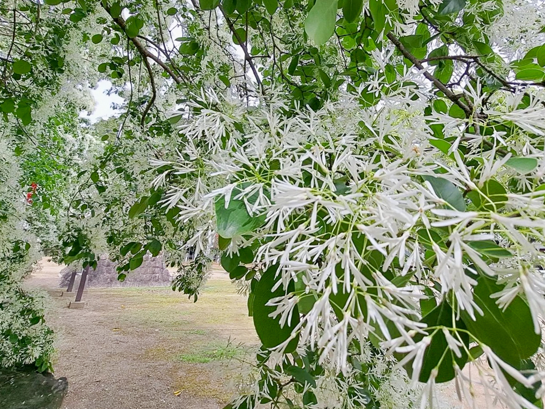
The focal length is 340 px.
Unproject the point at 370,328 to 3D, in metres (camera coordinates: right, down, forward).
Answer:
(0.06, 0.08, 0.20)

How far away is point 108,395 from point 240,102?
2562mm

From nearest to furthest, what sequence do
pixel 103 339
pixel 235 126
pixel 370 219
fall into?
pixel 370 219, pixel 235 126, pixel 103 339

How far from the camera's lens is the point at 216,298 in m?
4.14

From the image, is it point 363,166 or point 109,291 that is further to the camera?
point 109,291

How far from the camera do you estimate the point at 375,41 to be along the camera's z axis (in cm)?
68

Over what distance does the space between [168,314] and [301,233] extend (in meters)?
3.99

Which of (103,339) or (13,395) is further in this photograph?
(103,339)

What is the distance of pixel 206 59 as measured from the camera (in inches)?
40.9

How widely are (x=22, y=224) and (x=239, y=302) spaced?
2.40 meters

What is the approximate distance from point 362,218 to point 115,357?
10.5 ft

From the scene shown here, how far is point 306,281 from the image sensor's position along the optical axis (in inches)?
9.9

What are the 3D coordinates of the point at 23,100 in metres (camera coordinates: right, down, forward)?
(-0.83, -0.35, 1.13)

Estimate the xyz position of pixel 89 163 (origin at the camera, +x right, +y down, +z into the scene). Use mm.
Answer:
(-926, -206, 1715)

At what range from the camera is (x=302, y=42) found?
2.63 ft

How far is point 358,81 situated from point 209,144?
1.21 ft

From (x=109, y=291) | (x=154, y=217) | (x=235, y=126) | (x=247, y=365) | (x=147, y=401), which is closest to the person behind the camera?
(x=235, y=126)

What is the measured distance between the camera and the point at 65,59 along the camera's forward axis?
1.45m

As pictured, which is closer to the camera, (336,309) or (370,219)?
(370,219)

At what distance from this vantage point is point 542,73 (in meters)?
0.39

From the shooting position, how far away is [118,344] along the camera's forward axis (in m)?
3.04

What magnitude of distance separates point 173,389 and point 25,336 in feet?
3.75

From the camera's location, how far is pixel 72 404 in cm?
218
